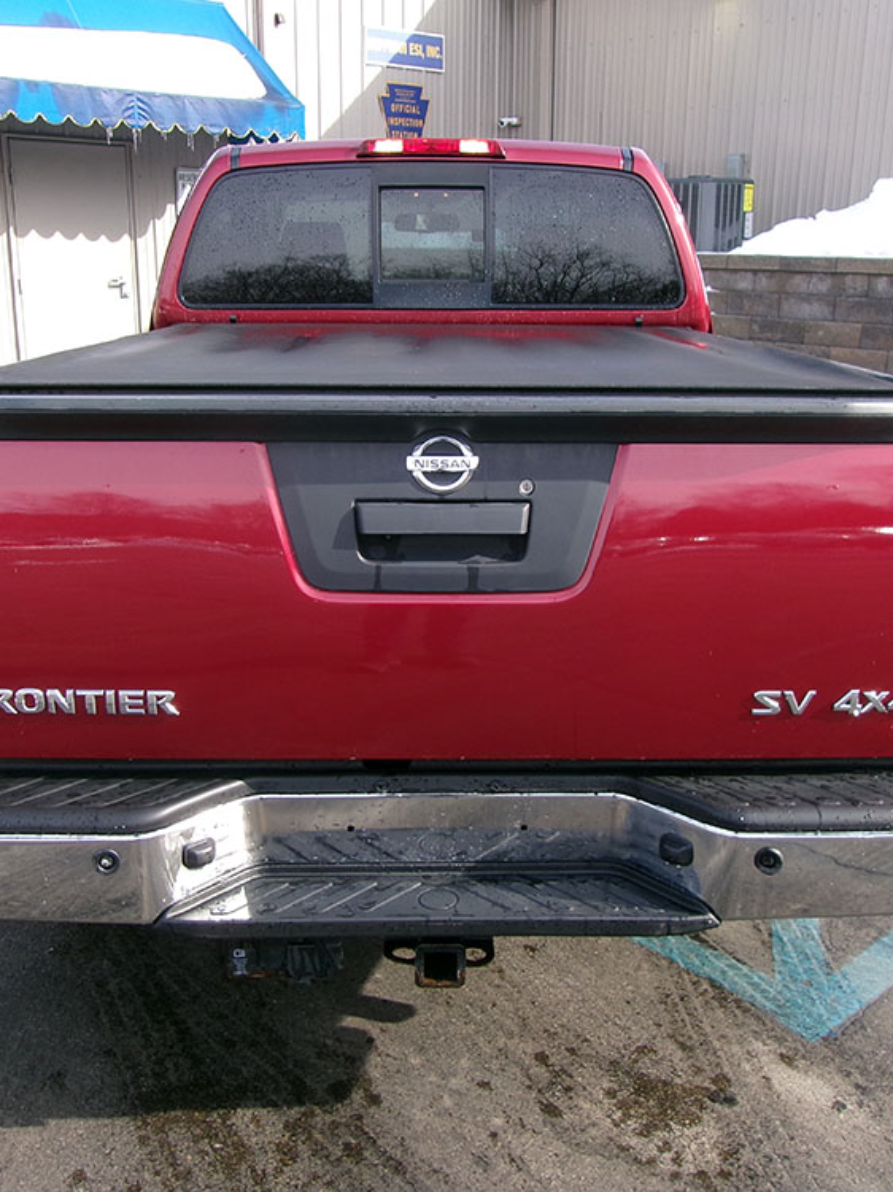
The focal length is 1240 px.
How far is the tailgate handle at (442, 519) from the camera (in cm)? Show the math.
Edges: (355, 519), (529, 519)
True size ≈ 26.5 cm
Size in pixels = 529 − 355 = 174 px
Depth = focal length × true size ÷ size in pixels = 1240 × 26.5 ÷ 174 = 188.9 cm
